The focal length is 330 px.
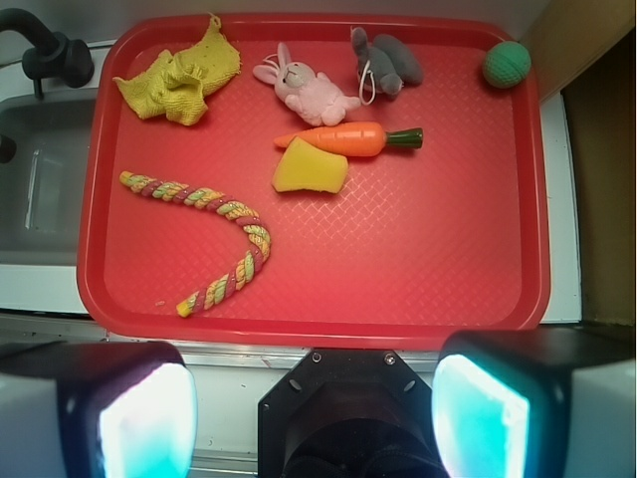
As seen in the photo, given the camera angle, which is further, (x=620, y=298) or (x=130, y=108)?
(x=130, y=108)

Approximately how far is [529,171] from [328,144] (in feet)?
0.596

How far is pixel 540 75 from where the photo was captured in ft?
0.927

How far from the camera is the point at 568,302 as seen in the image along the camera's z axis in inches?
11.04

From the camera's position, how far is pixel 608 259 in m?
0.255

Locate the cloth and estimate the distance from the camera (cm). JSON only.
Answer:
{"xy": [181, 76], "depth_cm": 26.5}

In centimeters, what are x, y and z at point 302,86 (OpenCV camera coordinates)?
(-0.1, -13.0, 26.7)

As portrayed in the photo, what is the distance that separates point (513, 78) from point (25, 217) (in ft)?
1.565

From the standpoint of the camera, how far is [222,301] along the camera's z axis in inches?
11.10

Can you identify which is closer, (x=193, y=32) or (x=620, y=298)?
(x=620, y=298)

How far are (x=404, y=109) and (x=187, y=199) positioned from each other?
0.212m

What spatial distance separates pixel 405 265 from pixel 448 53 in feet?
0.688

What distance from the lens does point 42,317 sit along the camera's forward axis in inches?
11.48

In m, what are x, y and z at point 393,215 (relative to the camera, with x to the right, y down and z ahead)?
(0.080, -0.025, 0.288)

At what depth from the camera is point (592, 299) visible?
0.894 ft

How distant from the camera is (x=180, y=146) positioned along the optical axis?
29.7cm

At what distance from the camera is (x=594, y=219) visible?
10.62 inches
